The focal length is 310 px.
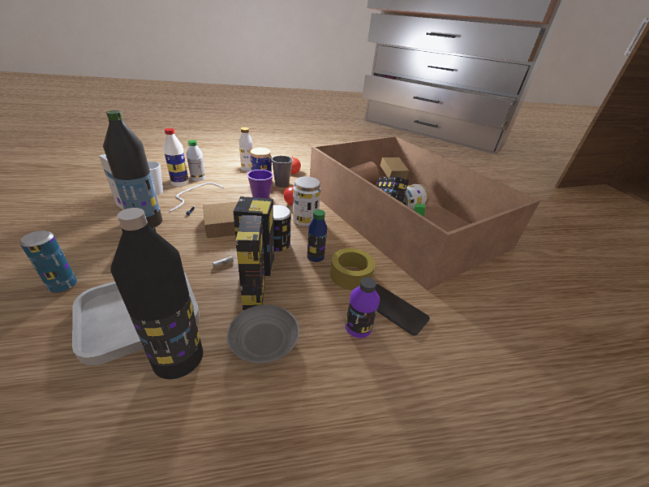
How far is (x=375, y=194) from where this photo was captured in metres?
0.855

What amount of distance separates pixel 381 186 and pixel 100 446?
93.9 centimetres

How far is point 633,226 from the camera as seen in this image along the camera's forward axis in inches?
45.79

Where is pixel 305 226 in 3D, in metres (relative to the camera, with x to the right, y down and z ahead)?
(-0.060, -0.055, 0.969)

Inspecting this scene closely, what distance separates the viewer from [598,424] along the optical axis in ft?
1.772

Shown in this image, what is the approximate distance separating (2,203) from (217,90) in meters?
1.892

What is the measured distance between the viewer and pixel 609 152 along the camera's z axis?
136.0 centimetres

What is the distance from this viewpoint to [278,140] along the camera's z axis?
1621 mm

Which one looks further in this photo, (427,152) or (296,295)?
(427,152)

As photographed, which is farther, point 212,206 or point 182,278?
point 212,206

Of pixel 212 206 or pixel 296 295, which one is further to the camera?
pixel 212 206

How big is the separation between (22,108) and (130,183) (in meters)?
1.568

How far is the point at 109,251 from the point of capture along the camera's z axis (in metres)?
0.802

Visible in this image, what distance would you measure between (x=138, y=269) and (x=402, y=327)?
0.515 meters

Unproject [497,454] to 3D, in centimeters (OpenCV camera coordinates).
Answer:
(27.4, 33.4, 48.8)

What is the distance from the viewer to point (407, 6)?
1.484 meters

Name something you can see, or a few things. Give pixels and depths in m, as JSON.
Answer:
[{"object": "cup", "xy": [281, 170], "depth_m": 1.128}, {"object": "bottle", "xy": [156, 296], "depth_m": 0.431}]

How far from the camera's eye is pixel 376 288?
76.0 cm
